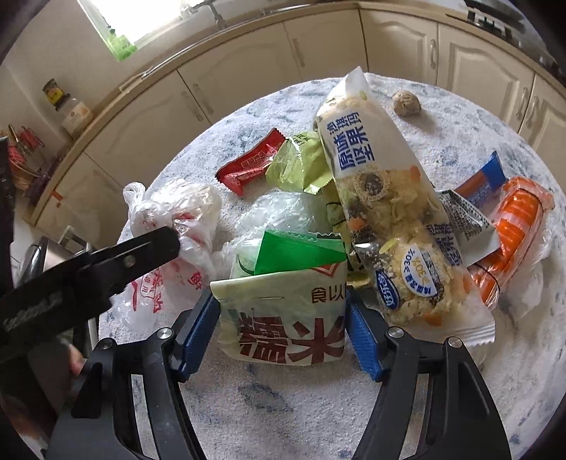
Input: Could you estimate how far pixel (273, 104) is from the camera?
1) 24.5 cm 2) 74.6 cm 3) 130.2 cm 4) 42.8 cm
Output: 1) 24.5 cm
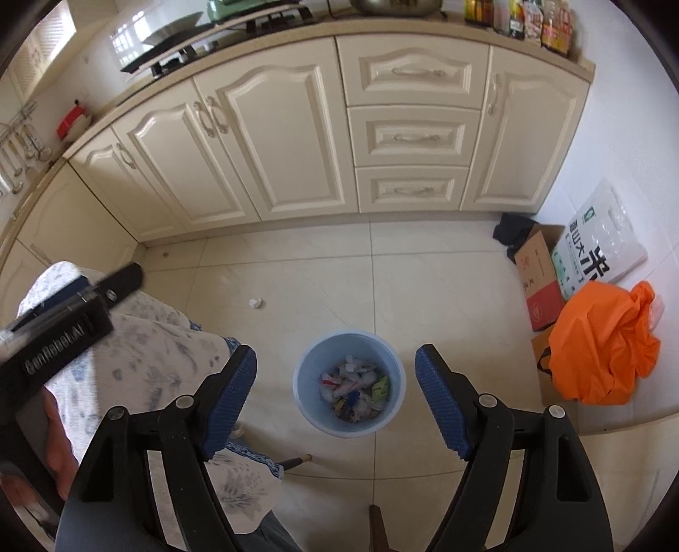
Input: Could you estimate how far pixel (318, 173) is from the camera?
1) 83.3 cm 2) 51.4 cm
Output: 1) 83.3 cm
